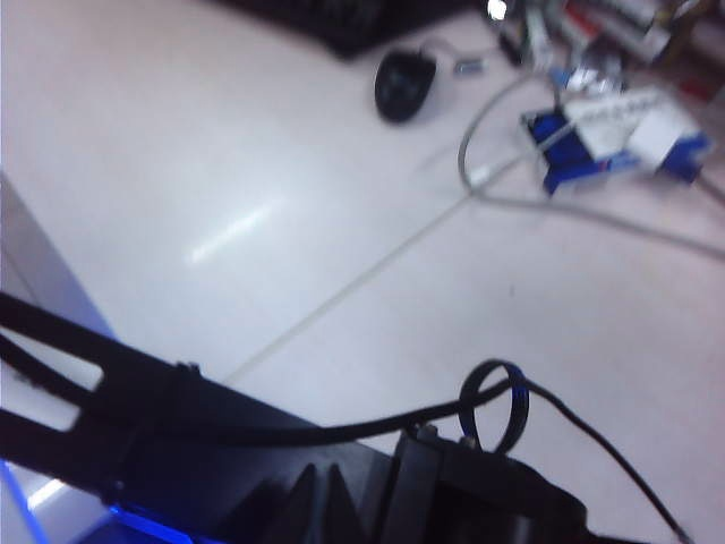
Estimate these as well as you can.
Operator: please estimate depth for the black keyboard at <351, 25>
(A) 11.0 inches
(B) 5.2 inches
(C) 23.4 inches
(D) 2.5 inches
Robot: (C) 23.4 inches
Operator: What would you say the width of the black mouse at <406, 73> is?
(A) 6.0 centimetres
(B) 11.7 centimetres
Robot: (A) 6.0 centimetres
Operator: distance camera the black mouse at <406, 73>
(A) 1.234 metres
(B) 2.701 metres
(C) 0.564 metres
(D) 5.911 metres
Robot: (C) 0.564 metres
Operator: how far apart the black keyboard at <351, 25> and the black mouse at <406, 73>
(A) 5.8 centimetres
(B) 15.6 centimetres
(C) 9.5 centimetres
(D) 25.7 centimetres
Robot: (C) 9.5 centimetres
